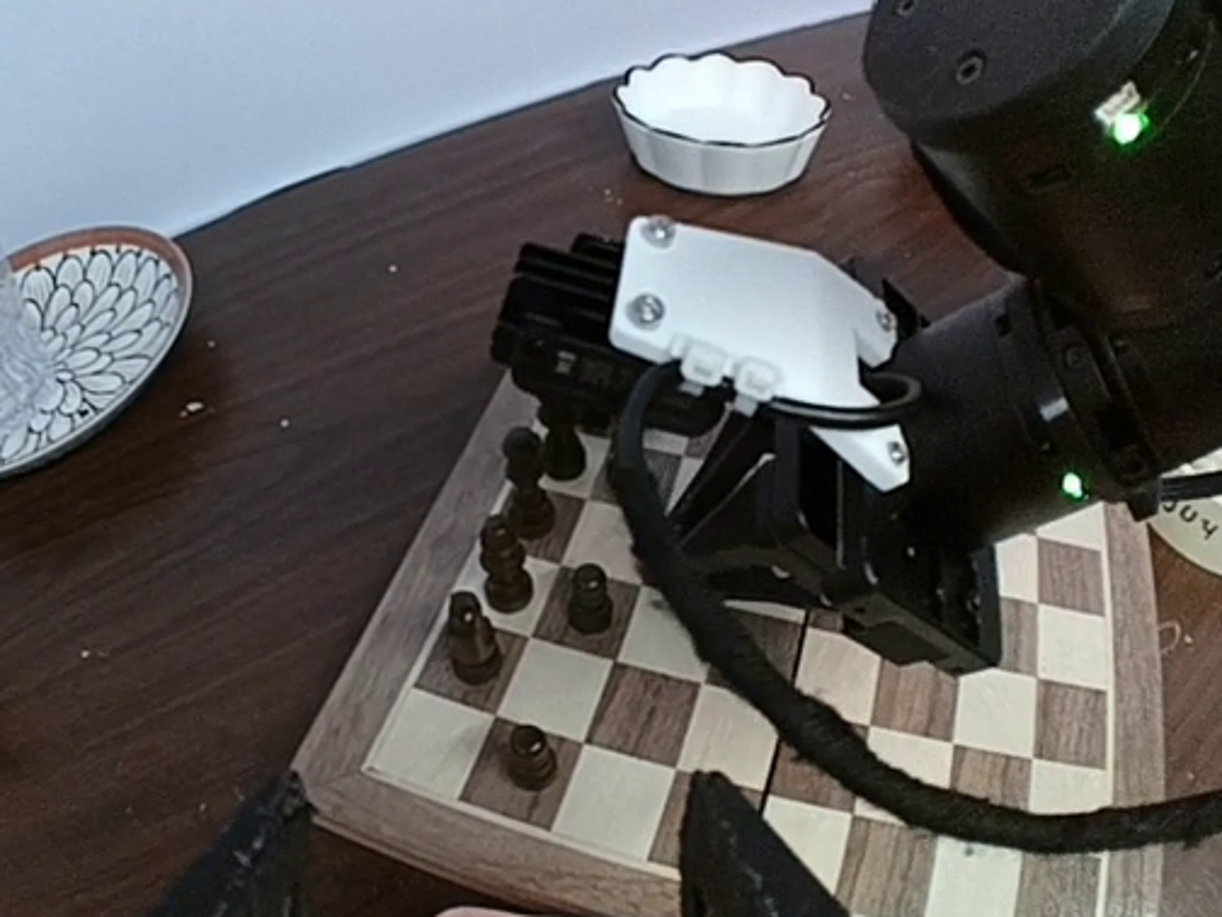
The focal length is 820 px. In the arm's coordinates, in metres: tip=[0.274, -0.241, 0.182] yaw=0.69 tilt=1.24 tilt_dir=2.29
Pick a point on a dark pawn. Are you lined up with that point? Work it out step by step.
Dark pawn: pixel (503, 559)
Going straight down, the gripper lands: below the picture
Offset right in the picture ≈ -0.011 m
Offset up in the picture ≈ 0.119 m
Picture right, in the arm's axes = (cos(yaw), sin(yaw)) = (cos(0.69), sin(0.69)) = (0.771, 0.637)
Picture up, in the arm's axes = (-sin(yaw), cos(yaw)) = (-0.637, 0.771)
Move = offset right × picture right + offset up × picture up = -0.011 × (0.771, 0.637) + 0.119 × (-0.637, 0.771) = (-0.084, 0.085) m
New position = tip + move = (0.274, -0.241) + (-0.084, 0.085) = (0.190, -0.156) m
Length of the move = √((-0.084)² + 0.085²) = 0.120 m
Lined up (within 0.02 m)? 0.120 ≥ 0.02, so no
